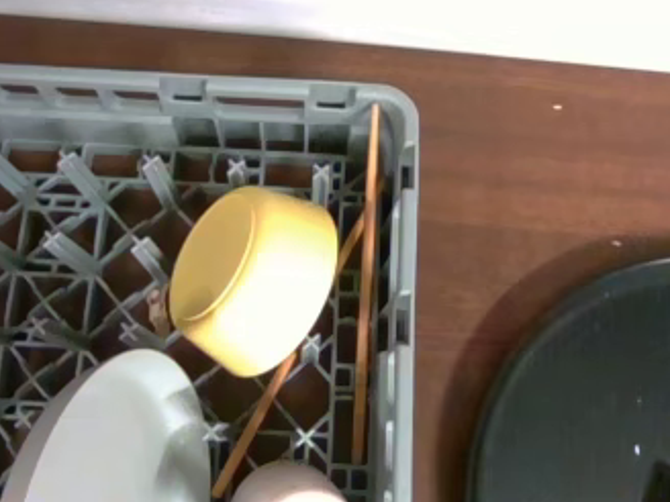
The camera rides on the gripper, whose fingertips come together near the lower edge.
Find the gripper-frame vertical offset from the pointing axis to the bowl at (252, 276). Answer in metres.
Down by 0.094 metres
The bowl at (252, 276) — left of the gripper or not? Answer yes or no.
Yes
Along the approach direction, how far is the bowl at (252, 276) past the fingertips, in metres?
0.252 metres
